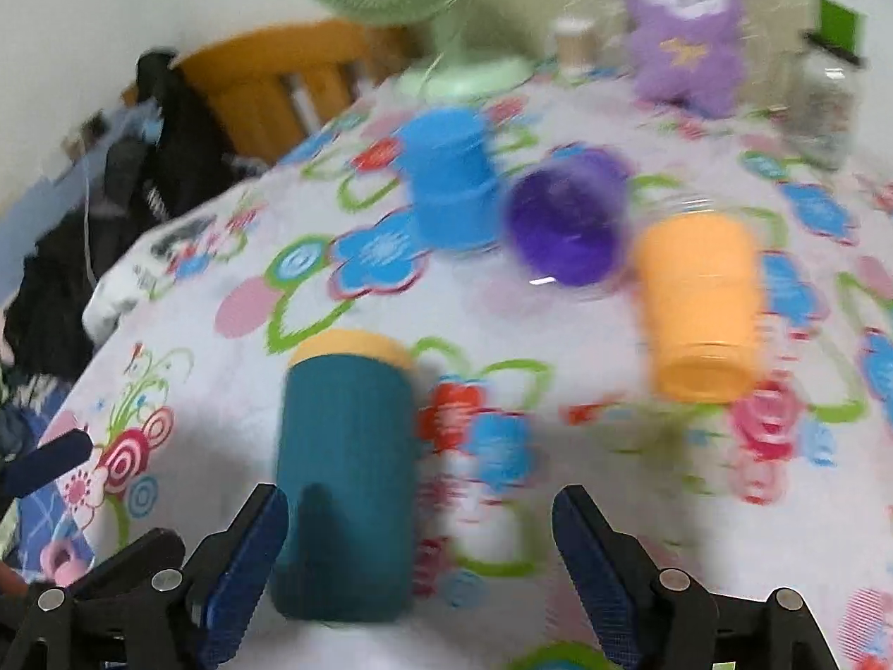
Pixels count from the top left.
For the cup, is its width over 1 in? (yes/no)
yes

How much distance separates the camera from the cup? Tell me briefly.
From the lens, the cup is about 5.6 in away.

